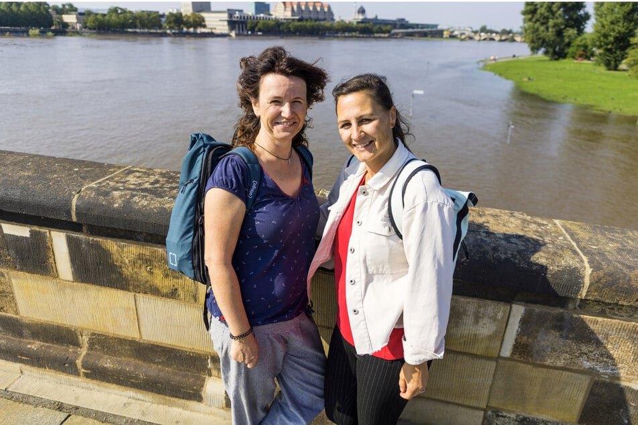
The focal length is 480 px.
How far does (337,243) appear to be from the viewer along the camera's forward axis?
1714 mm

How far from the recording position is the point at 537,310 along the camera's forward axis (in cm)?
179

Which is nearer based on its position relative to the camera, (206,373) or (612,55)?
(206,373)

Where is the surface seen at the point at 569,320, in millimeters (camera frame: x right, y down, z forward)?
(914, 396, 1766)

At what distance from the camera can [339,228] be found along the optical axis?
1.69m

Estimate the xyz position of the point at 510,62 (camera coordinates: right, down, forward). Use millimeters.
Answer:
(21444, -16817, 54188)

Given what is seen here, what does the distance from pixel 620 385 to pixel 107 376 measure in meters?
2.29

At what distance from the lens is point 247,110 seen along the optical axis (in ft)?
5.99

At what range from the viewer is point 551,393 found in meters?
1.93

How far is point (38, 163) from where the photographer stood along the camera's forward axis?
8.20 feet

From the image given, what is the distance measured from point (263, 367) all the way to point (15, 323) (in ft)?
5.18

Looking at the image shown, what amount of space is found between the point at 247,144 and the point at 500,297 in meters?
1.10

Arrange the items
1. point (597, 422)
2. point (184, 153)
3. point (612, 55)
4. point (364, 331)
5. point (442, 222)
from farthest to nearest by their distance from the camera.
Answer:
point (612, 55), point (184, 153), point (597, 422), point (364, 331), point (442, 222)

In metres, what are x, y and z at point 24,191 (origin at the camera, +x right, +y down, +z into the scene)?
(-1.31, -0.09, 2.15)

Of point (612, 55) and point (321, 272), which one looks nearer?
point (321, 272)

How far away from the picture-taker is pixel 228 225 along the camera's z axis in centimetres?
154

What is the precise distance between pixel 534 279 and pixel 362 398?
74 centimetres

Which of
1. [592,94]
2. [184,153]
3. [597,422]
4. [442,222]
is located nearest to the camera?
[442,222]

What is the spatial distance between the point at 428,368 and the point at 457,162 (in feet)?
45.7

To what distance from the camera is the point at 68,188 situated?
2.15 m

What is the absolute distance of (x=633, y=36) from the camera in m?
37.8

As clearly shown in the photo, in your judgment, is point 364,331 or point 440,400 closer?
point 364,331

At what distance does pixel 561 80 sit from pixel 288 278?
37179 mm
